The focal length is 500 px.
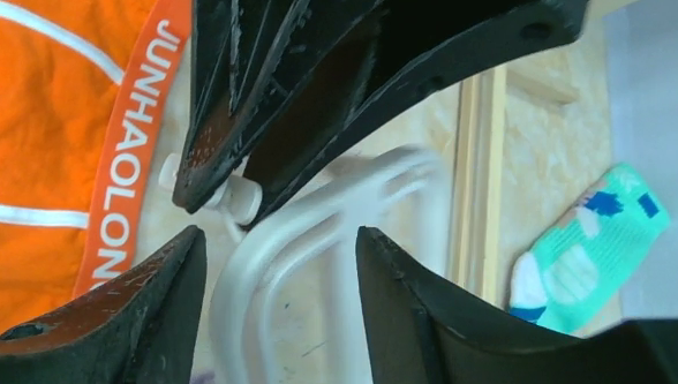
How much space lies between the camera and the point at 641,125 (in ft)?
1.98

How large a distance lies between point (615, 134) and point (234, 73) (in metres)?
0.58

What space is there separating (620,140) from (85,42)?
58.2cm

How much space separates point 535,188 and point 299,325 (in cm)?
28.8

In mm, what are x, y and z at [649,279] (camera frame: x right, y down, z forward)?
(340, 95, 577)

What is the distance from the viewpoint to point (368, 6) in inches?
4.77

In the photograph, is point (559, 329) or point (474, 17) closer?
point (474, 17)

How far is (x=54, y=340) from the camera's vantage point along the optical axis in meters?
0.07

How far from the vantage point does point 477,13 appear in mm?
130

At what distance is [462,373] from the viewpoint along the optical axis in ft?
0.22

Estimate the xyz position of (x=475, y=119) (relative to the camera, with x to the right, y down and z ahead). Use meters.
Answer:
(0.120, -0.065, 0.452)

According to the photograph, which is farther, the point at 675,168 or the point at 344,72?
the point at 675,168

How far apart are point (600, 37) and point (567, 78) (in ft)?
0.31

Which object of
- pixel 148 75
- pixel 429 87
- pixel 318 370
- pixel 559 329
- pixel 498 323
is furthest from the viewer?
pixel 559 329

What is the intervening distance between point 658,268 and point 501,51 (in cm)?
54.3

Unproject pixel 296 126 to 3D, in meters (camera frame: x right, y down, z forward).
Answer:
(-0.014, -0.022, 0.165)

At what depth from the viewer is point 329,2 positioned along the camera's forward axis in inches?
4.70

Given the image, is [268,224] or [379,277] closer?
[379,277]

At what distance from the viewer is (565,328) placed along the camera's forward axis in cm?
49.1

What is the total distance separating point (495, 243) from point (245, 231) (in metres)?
0.29

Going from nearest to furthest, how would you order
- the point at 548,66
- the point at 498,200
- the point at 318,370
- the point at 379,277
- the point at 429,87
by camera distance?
the point at 379,277
the point at 429,87
the point at 318,370
the point at 498,200
the point at 548,66

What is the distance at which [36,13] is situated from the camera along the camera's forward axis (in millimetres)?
277

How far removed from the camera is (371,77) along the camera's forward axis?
0.15m
